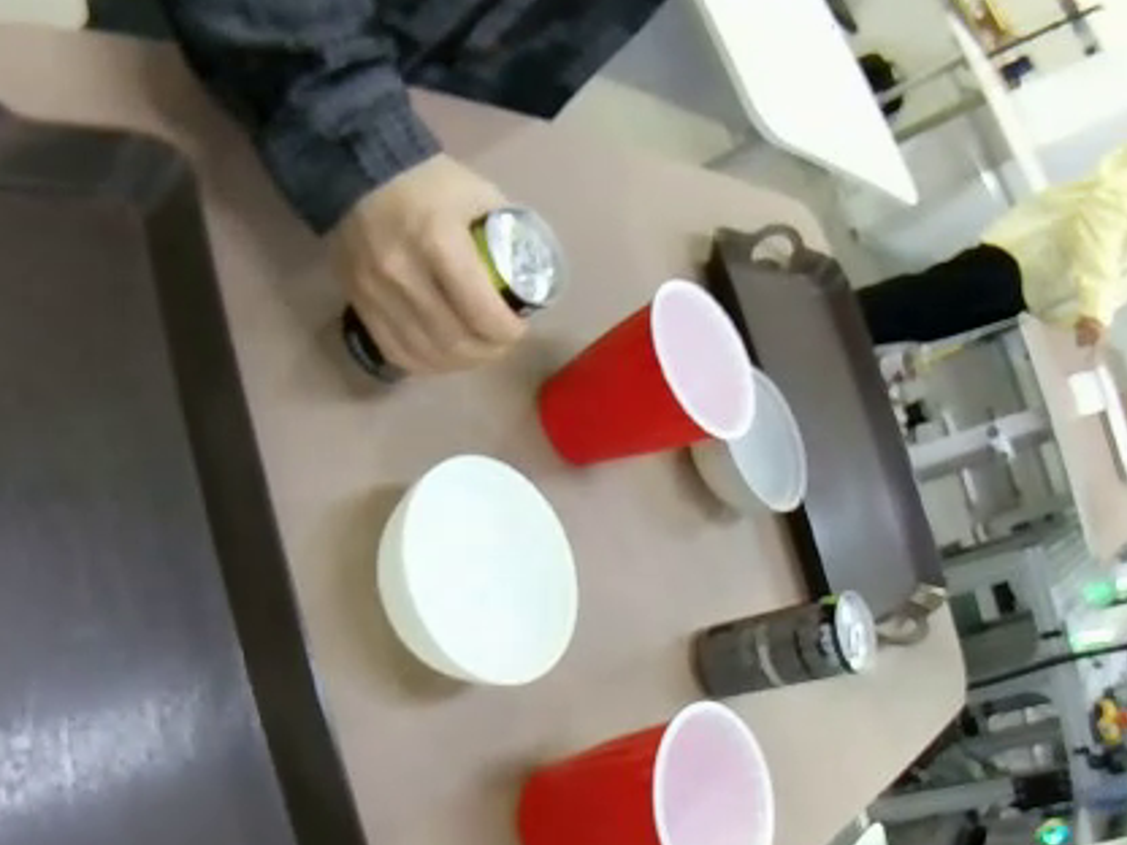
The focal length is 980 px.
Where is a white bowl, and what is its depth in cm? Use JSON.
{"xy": [472, 570], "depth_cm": 45.6}
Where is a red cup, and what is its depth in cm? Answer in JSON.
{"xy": [667, 380], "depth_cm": 51.7}
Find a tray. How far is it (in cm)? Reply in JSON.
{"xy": [4, 775], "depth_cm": 31.8}
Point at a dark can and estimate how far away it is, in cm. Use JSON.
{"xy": [516, 239], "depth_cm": 43.0}
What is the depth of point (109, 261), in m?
0.40
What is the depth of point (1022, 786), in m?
2.47
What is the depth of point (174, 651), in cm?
38.4
